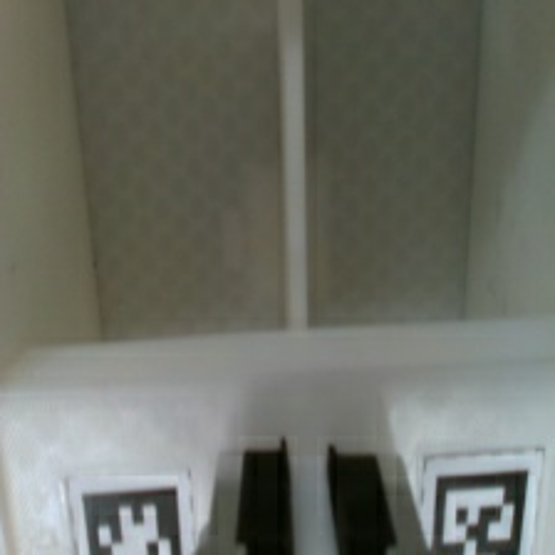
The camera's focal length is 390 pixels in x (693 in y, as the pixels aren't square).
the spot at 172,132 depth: 12.6 centimeters
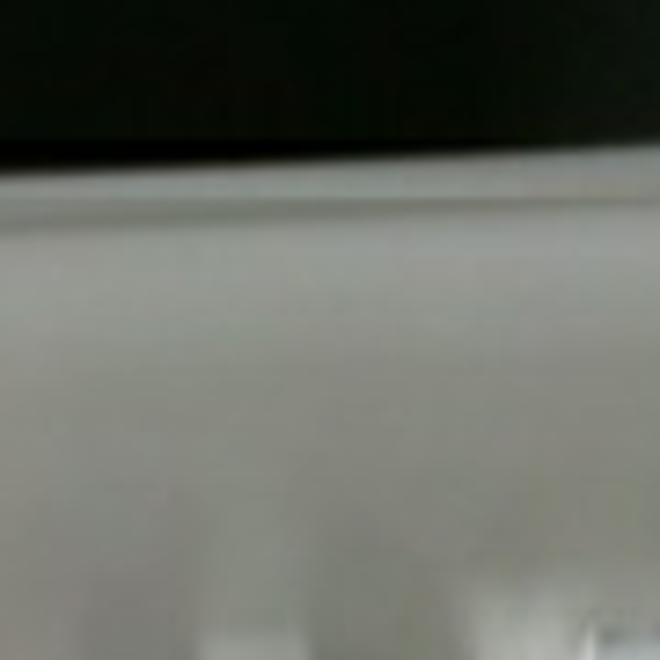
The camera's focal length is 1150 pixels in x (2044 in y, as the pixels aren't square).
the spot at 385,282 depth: 7.7 centimeters
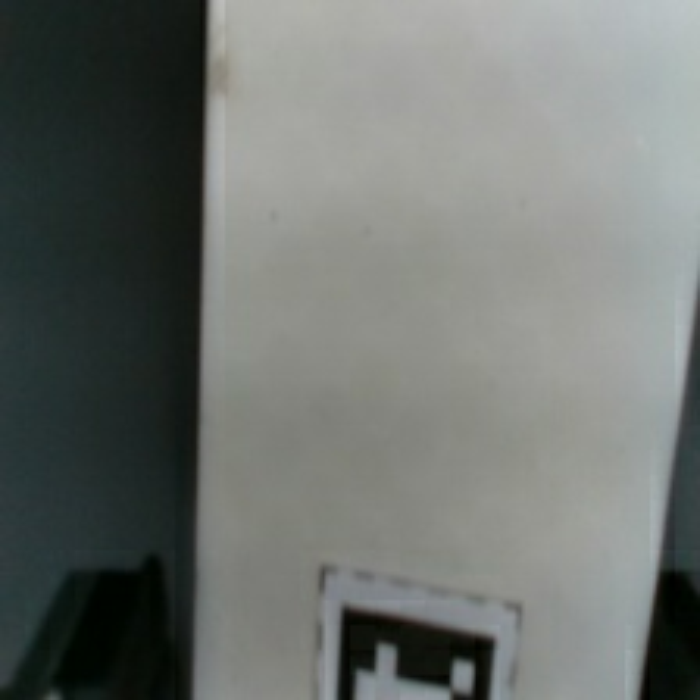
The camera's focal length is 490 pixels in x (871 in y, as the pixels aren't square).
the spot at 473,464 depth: 6.0 centimeters
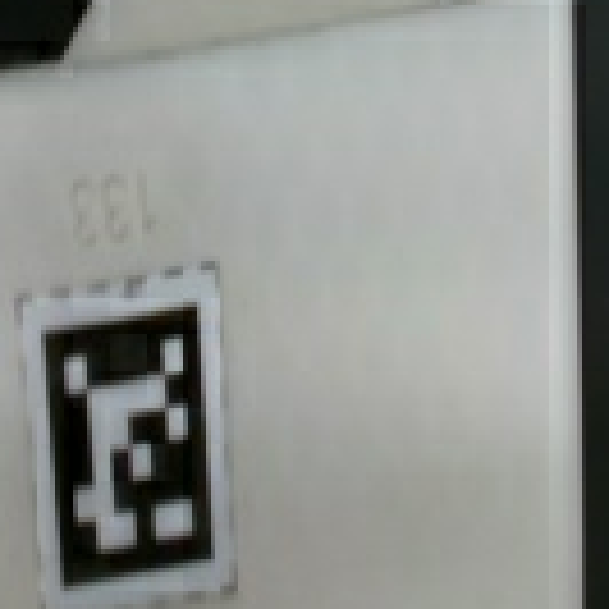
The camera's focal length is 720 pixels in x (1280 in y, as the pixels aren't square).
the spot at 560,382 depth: 9.9 centimeters
